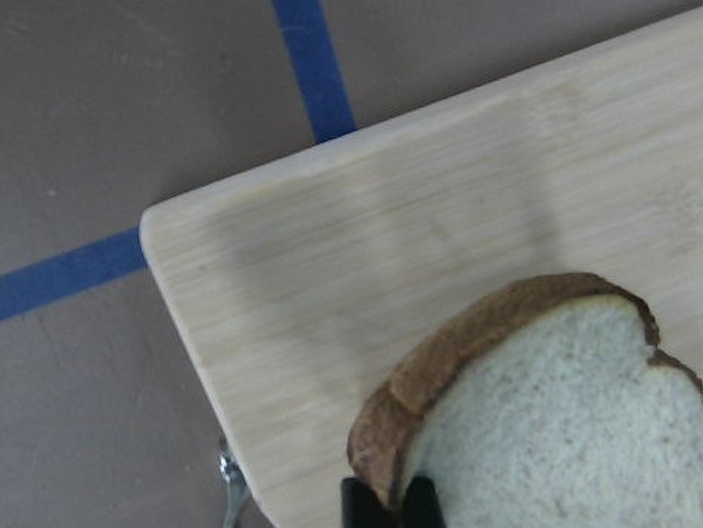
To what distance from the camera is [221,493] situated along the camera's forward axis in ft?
0.599

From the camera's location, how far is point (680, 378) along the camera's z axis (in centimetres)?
16.4

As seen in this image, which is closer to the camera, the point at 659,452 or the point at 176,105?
the point at 176,105

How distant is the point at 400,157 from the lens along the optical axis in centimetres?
14.9

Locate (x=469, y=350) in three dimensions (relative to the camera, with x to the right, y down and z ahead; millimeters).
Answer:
(25, 19, 148)

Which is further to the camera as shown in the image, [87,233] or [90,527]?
[90,527]

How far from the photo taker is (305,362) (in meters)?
0.159

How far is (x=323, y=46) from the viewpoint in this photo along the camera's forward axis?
0.151m

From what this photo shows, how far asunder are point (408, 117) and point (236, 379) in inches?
2.81

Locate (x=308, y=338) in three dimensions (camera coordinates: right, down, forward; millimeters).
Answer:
(-10, 17, 157)

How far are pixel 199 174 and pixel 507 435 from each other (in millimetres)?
90

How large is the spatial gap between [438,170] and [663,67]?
0.185ft

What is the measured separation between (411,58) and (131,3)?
6.1 cm

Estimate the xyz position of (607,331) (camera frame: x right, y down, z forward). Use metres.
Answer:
(0.057, 0.015, 0.154)

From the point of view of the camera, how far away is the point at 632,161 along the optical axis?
161mm

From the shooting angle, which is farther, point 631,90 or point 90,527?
point 90,527

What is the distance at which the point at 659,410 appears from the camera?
0.541ft

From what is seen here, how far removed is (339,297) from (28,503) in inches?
3.80

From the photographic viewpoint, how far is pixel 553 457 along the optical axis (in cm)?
15.9

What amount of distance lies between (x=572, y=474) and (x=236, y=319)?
0.087 metres

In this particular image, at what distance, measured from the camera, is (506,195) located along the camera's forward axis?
15.7 centimetres
